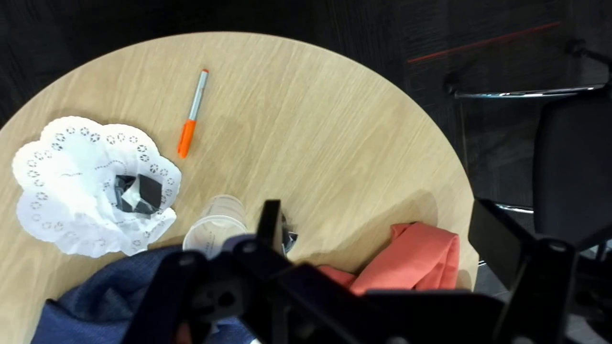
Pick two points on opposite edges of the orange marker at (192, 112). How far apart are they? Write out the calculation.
True span: about 13.9 cm
Opposite edges: (180, 157), (205, 69)
Span in the image = sqrt((205 - 180)^2 + (157 - 69)^2) = 91 px
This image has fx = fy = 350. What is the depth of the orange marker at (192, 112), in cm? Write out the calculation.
Distance from the camera = focal length * true span / span in the image = 350 * 13.9 / 91 = 53.5 cm
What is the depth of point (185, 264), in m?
0.10
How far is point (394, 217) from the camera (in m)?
0.65
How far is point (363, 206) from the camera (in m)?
0.63
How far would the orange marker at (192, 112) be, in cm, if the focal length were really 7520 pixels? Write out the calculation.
Distance from the camera = focal length * true span / span in the image = 7520 * 13.9 / 91 = 1148.7 cm
